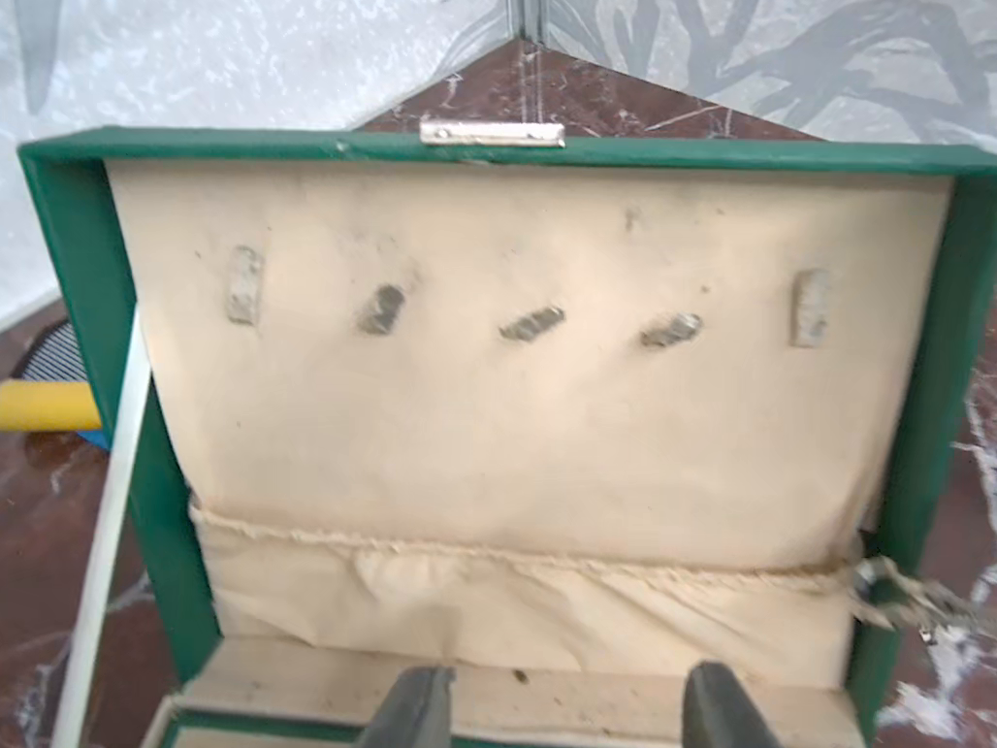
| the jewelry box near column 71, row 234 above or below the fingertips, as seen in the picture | above |
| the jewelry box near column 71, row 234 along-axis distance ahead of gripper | 96 mm |
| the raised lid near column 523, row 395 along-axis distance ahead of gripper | 99 mm |
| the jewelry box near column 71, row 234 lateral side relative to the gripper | left |
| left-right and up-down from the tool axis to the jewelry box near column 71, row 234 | left: 125 mm, up: 33 mm |
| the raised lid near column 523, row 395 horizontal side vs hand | left |
